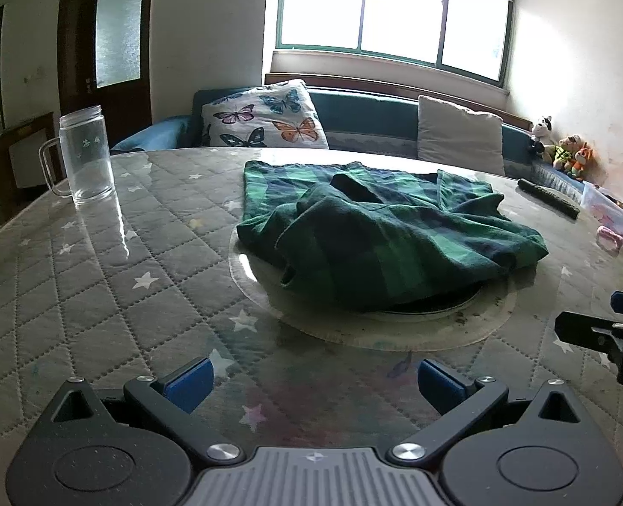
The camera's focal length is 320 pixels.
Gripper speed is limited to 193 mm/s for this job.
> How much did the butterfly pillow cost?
I can't tell the pillow's price from a photo.
> is the quilted star-patterned table located at x=100, y=291 behind pixel x=278, y=365 depth-wise
Yes or no?
Yes.
> I'd like to know the distance between pixel x=500, y=136 and the round turntable located at x=477, y=325. Use centimetres. Number only.
197.9
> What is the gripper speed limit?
193 mm/s
> How far is it from pixel x=151, y=368 over to the quilted star-patterned table located at x=100, y=291 in centimetres? Number only.
10.9
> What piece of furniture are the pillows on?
Sofa
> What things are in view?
I can see a clear mug, a green plaid cloth, a table with a star-patterned cover, a blue sofa, two pillows, stuffed toys, a window, a door and a gripper.
> Let me know whether the round turntable located at x=477, y=325 is farther from the camera than 30 centimeters. Yes or no?
No.
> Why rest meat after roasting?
Resting lets the meat hold on to more of its juices when it is cut.
